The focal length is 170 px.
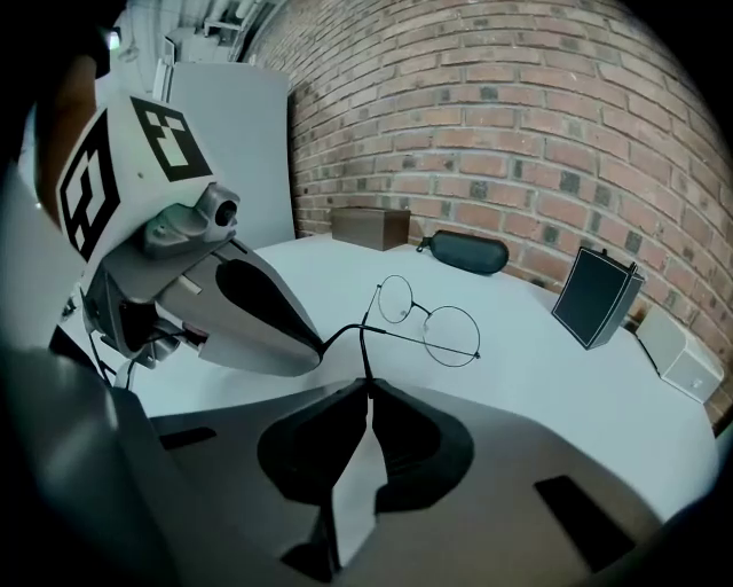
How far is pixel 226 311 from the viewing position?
0.08 m

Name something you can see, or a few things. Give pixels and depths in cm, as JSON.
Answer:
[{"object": "hinge", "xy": [379, 287], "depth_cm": 27.5}]

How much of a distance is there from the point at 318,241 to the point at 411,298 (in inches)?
15.10

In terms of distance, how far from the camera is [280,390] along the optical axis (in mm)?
135

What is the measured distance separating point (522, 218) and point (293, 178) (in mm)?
959

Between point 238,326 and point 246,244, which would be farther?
point 246,244

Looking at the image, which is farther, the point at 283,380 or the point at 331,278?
the point at 331,278

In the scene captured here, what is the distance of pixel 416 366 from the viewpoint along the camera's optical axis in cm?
15.3

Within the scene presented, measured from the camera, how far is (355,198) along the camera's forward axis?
559 mm

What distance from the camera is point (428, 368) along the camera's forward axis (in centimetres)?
15.0

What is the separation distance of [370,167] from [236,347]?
0.58m

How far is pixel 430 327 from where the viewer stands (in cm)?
19.7

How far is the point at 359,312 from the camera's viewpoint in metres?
0.22

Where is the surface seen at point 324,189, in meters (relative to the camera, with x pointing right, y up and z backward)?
(-0.189, 0.433, -0.640)

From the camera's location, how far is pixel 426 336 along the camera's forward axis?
18.4cm

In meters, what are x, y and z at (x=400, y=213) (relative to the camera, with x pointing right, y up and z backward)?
(0.078, 0.209, -0.421)

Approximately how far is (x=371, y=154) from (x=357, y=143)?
73mm

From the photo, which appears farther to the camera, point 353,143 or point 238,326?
point 353,143
